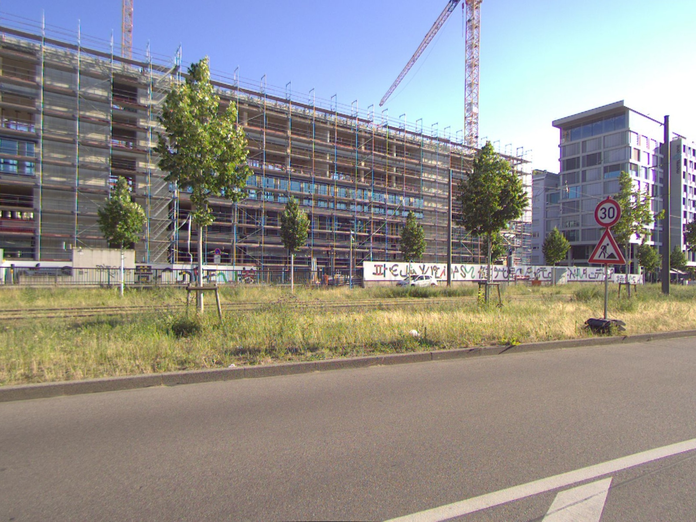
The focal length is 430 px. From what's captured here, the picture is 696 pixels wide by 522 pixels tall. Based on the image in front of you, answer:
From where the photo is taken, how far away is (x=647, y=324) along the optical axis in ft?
33.6

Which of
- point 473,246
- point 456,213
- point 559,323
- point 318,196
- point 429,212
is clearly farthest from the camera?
point 473,246

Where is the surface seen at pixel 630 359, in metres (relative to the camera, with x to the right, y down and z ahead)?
(4.56, 1.52, 7.09)

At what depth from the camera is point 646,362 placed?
6.91 metres

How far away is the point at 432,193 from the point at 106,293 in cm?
4890

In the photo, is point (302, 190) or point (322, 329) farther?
point (302, 190)

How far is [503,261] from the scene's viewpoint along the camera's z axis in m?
61.2

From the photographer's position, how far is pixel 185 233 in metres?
43.3

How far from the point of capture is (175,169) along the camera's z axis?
9.15m

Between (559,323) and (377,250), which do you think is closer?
(559,323)

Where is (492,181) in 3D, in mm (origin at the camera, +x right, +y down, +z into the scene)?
(5046, -2677, 15183)

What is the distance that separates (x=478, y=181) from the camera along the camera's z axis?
47.0 ft

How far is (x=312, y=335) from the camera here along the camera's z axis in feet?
26.4

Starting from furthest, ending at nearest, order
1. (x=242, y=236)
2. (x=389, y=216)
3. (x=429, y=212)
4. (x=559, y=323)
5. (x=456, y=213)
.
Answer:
1. (x=429, y=212)
2. (x=389, y=216)
3. (x=242, y=236)
4. (x=456, y=213)
5. (x=559, y=323)

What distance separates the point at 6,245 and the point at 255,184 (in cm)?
2261

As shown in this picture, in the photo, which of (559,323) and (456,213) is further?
(456,213)

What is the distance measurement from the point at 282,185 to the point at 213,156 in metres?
40.5

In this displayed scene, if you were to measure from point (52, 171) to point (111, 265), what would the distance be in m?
15.1

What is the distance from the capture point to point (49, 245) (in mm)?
36580

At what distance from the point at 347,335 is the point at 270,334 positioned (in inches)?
56.9

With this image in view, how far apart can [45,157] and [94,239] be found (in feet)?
24.9

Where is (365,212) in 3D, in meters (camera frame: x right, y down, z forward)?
(2.26, -6.22, 56.64)

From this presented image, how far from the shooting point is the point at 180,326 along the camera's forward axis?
877cm
